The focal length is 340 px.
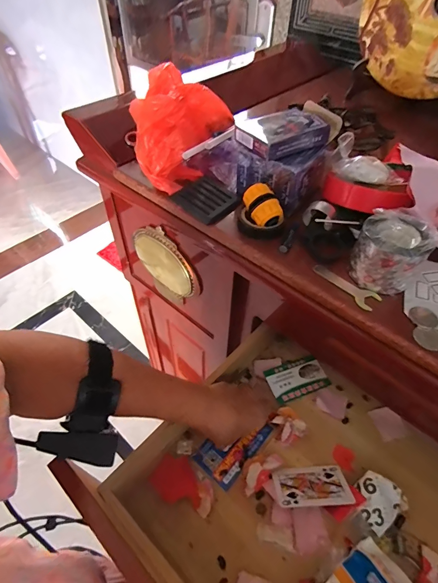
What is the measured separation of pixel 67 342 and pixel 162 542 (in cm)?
26.7

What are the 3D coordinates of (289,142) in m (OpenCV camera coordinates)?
(0.074, -0.157, 0.352)

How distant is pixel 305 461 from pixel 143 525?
0.21 meters

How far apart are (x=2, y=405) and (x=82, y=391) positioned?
61mm

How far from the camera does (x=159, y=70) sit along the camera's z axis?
41.3 cm

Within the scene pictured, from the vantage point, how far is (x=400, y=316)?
299 mm

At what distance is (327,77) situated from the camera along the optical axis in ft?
2.19

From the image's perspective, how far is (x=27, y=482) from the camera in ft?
3.69

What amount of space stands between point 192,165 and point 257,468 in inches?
15.66

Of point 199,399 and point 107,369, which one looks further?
point 199,399

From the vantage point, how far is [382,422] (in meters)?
0.47

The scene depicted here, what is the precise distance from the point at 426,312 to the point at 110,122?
1.557 ft

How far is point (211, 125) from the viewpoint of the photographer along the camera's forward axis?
449 millimetres

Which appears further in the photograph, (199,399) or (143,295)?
(143,295)

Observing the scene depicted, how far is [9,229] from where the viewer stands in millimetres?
1931

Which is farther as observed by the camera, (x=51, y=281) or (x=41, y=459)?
(x=51, y=281)

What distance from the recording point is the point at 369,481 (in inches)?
15.20

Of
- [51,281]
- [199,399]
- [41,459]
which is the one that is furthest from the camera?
[51,281]

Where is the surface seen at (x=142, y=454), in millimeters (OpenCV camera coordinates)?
(-89, 188, 386)

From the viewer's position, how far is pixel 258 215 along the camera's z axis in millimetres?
350

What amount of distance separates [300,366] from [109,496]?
307 millimetres

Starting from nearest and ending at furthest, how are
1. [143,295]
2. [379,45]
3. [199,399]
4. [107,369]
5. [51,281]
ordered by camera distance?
[107,369] → [199,399] → [379,45] → [143,295] → [51,281]

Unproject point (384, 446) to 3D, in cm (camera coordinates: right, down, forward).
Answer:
(22.3, 21.0, 45.3)
